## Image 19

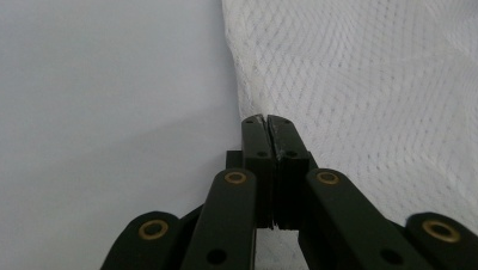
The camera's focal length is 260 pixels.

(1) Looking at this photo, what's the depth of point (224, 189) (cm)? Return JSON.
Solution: {"value_cm": 6.9}
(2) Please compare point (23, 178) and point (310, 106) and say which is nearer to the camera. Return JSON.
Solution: {"value": "point (23, 178)"}
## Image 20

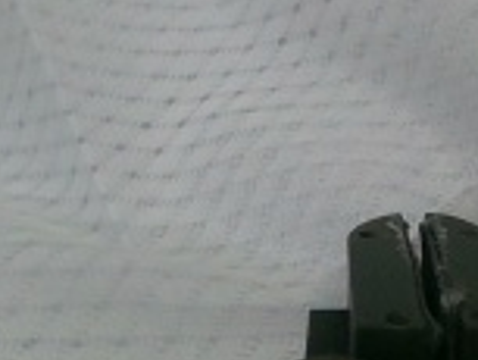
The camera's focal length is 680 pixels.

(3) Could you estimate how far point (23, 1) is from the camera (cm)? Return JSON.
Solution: {"value_cm": 18.5}
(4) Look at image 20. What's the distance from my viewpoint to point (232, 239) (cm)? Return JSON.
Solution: {"value_cm": 14.3}
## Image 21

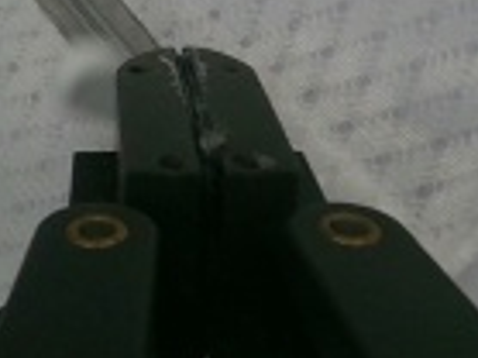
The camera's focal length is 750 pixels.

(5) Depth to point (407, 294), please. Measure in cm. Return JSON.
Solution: {"value_cm": 6.2}
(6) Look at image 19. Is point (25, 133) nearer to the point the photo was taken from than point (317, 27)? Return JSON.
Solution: {"value": true}
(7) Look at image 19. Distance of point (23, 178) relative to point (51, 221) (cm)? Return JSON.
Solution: {"value_cm": 2.1}
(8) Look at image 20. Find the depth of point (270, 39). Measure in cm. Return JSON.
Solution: {"value_cm": 15.9}
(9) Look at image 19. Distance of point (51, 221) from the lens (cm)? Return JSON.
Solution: {"value_cm": 10.3}
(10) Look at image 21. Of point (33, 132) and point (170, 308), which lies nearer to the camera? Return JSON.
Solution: {"value": "point (170, 308)"}
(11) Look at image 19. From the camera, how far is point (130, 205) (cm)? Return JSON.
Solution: {"value_cm": 11.1}
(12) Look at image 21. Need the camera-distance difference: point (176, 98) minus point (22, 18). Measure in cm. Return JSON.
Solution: {"value_cm": -4.2}
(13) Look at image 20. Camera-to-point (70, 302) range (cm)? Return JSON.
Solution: {"value_cm": 13.7}
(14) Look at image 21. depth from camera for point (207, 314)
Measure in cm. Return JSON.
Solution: {"value_cm": 7.7}
